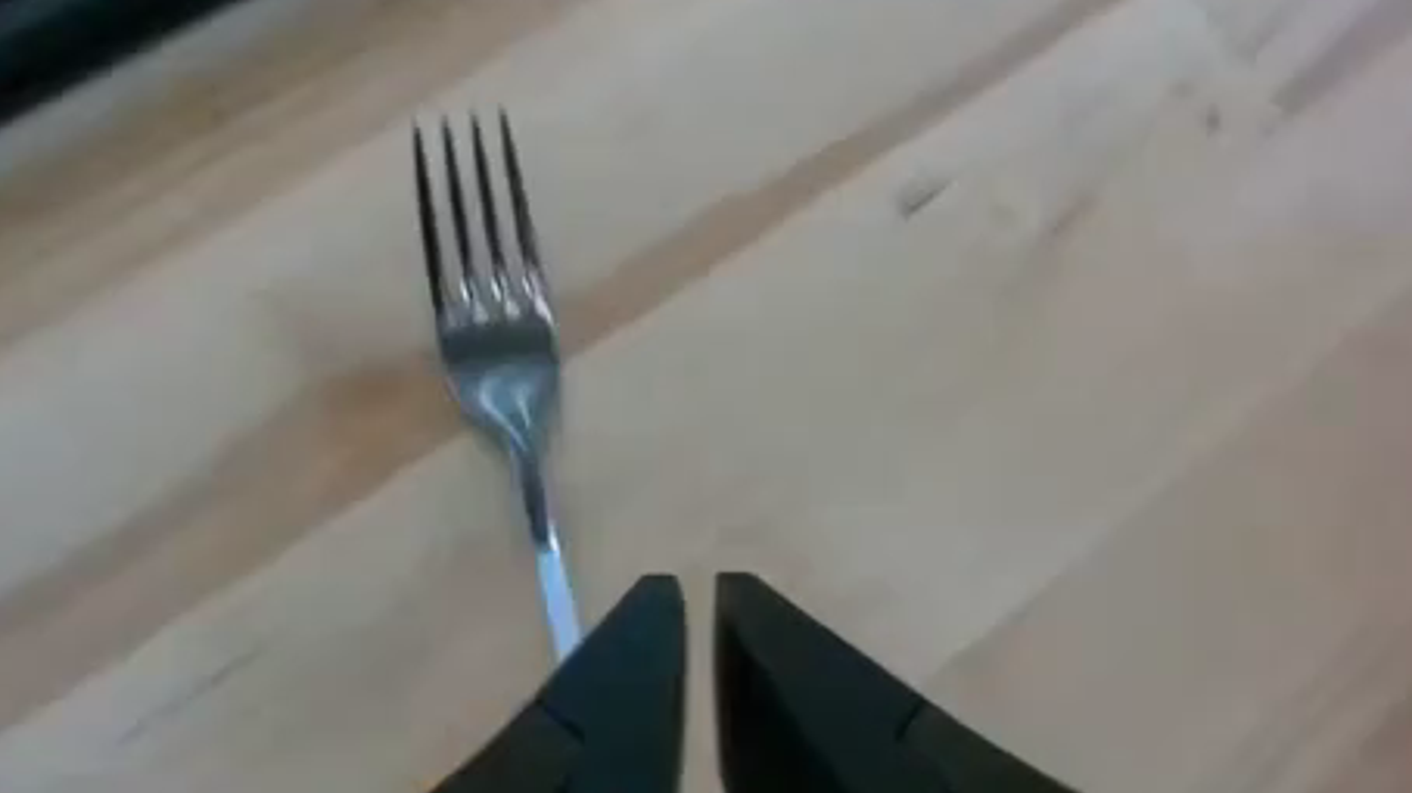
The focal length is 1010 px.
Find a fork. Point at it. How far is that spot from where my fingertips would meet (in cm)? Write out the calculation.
Where the fingertips would meet: at (709, 623), depth ≈ 11.0 cm
Fork: at (489, 281), depth ≈ 18.9 cm
Forward = object depth - fingertip depth = 18.9 - 11.0 = 7.9 cm
Right of the fingertips ≈ -3.4 cm
Down from the fingertips ≈ -5.0 cm
Straight-line distance = sqrt(forward^2 + right^2 + down^2) = sqrt(7.9^2 + (-3.4)^2 + (-5.0)^2) = 9.9 cm
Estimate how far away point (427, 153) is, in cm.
19.2
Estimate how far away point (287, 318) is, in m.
0.183
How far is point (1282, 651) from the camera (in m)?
0.198
